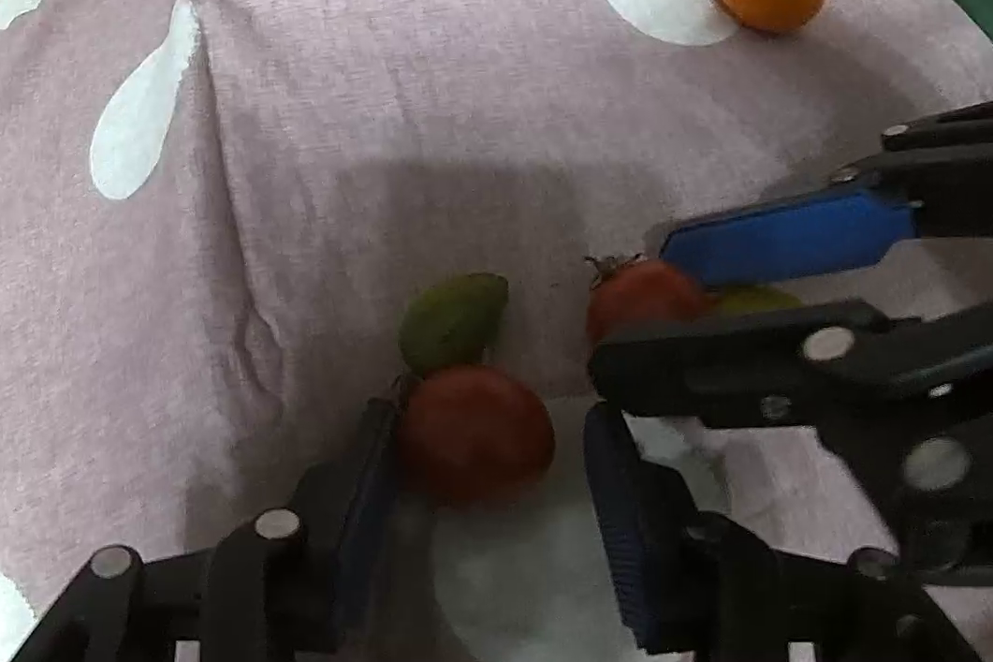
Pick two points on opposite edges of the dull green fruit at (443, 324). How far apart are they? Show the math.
True span: about 2.5 cm
Edge pixels: (398, 336), (503, 309)
Span in the image = sqrt((503 - 398)^2 + (336 - 309)^2) = 108 px
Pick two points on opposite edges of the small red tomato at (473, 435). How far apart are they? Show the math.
True span: about 2.7 cm
Edge pixels: (461, 366), (486, 500)
Span in the image = sqrt((486 - 461)^2 + (500 - 366)^2) = 136 px
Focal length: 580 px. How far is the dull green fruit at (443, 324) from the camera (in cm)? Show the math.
Distance = focal length * true span / span in the image = 580 * 2.5 / 108 = 13.4 cm
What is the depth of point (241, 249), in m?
0.121
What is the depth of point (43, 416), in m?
0.119
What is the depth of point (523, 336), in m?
0.137
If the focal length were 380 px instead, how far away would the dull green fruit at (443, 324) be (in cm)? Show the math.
Distance = focal length * true span / span in the image = 380 * 2.5 / 108 = 8.8 cm
